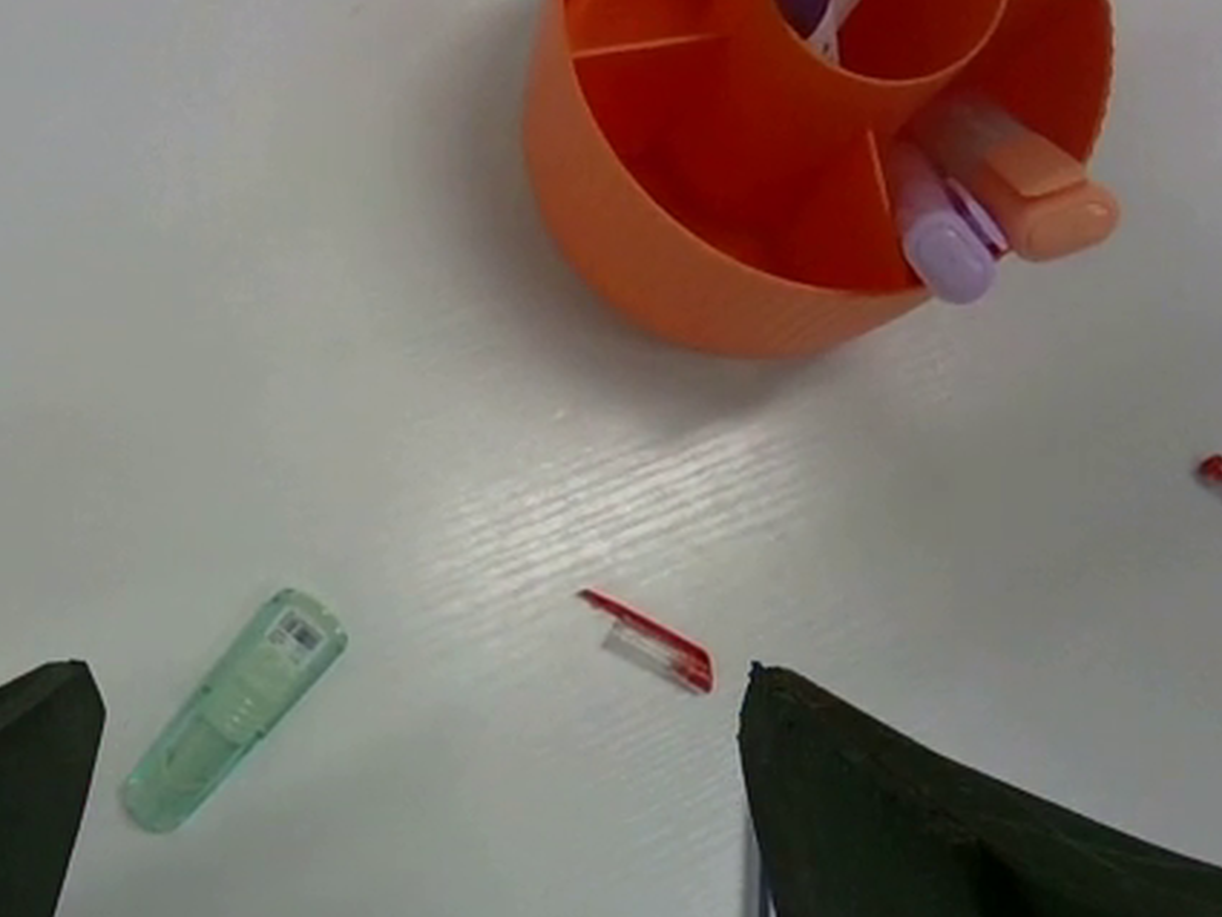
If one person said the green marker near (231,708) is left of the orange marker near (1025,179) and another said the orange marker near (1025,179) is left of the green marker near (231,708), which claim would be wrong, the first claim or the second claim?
The second claim
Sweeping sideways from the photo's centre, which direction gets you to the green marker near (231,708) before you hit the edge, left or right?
Left
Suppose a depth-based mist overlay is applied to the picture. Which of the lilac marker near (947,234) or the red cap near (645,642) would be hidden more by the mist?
The red cap
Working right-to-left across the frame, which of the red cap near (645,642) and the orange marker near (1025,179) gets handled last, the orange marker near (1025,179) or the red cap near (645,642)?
The red cap
